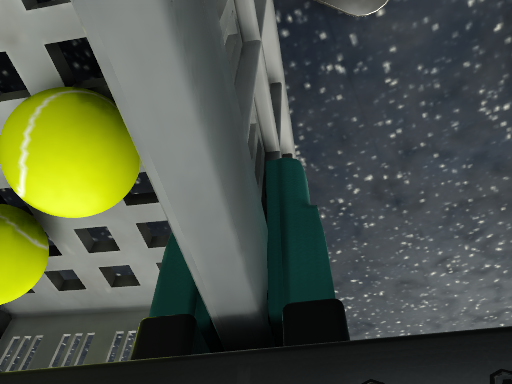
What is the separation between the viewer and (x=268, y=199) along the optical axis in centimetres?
10.5

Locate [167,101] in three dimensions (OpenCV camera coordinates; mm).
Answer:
(-10, -11, 48)

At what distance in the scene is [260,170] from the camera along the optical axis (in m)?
0.14

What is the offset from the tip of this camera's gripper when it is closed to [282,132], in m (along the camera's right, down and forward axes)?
(0.014, -0.038, 0.088)

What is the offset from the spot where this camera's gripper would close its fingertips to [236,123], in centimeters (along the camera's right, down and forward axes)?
(-0.4, -1.8, -6.0)

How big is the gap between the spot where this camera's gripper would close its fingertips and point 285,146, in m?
0.10

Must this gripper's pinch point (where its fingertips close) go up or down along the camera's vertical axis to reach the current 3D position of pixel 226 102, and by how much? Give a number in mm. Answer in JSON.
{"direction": "up", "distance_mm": 20}

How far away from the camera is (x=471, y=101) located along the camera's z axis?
321 millimetres

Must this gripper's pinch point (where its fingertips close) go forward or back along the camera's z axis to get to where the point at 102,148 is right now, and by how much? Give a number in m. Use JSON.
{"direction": "forward", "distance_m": 0.055}

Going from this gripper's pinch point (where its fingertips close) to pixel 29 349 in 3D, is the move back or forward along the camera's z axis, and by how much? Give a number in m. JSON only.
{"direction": "forward", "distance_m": 0.211}

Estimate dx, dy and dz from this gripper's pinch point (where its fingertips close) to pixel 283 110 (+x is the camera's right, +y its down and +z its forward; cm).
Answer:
(1.4, -4.8, 8.0)

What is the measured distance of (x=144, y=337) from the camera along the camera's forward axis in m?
0.08

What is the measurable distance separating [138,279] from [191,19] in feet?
1.00

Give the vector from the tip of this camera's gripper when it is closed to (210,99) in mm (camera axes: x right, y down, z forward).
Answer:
(-7, -18, -76)

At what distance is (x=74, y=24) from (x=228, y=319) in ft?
0.60

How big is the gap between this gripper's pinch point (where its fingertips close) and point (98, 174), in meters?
0.09

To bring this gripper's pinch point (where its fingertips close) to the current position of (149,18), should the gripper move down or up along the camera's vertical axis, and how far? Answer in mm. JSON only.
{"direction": "up", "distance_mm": 24}

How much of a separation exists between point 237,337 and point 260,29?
100 millimetres

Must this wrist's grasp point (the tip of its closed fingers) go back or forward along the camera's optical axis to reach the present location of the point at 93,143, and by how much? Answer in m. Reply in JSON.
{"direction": "forward", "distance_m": 0.053}

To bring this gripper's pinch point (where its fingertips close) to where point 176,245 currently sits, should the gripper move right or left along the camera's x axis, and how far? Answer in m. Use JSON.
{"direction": "left", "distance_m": 0.019}
